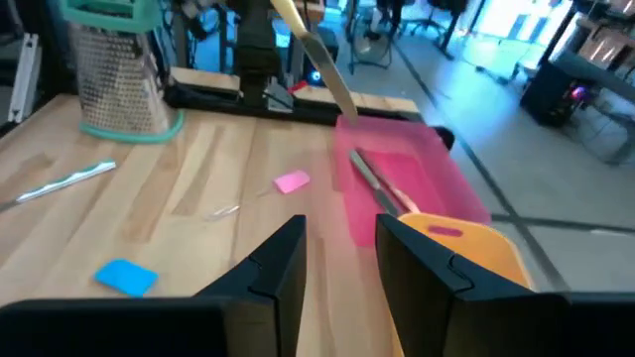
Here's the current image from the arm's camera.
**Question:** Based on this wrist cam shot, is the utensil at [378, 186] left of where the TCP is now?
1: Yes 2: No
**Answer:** 2

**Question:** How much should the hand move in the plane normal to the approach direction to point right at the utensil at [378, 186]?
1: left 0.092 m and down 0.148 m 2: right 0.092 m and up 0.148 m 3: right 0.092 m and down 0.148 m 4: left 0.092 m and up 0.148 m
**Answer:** 3

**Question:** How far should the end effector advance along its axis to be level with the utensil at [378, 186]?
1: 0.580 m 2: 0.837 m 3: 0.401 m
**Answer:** 3

